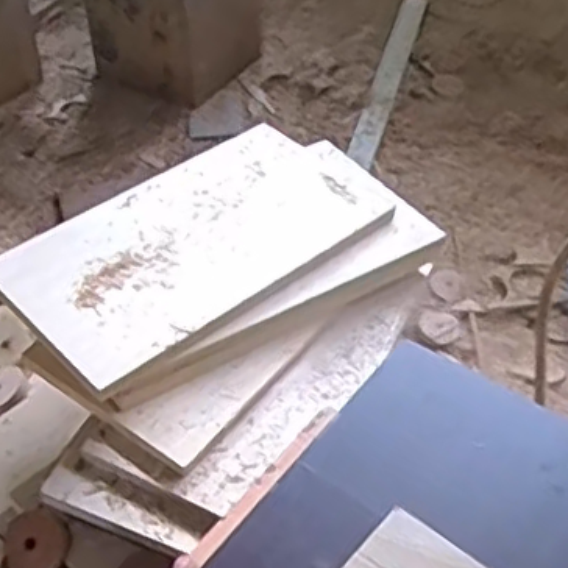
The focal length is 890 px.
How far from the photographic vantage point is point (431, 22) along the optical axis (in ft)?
5.803

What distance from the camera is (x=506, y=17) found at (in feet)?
5.653

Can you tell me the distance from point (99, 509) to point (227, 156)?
1.554 feet

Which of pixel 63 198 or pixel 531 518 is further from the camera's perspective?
pixel 63 198

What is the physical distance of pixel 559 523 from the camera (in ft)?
1.661

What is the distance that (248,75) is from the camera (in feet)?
5.420

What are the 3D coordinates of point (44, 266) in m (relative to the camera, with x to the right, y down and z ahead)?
(-0.257, -0.019, 0.934)

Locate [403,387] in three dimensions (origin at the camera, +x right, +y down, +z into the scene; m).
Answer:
(0.073, 0.064, 0.567)

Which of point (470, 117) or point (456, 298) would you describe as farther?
point (470, 117)

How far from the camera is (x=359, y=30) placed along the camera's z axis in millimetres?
1745

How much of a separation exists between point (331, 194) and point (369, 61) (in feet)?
2.190

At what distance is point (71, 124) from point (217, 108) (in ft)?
0.878

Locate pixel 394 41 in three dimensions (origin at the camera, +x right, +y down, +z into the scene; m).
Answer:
(0.206, -0.461, 1.703)

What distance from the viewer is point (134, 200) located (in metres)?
1.035

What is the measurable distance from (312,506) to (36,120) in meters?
1.222

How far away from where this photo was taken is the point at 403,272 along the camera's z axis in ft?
3.445

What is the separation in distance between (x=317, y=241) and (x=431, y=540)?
22.02 inches

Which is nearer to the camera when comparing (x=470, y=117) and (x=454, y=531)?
(x=454, y=531)

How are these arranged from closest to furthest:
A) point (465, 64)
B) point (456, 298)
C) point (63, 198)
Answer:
point (456, 298), point (63, 198), point (465, 64)

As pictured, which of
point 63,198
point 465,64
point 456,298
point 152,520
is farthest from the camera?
point 465,64

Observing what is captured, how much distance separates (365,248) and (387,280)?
4.5cm

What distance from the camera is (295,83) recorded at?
1627 millimetres

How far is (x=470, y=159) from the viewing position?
58.58 inches
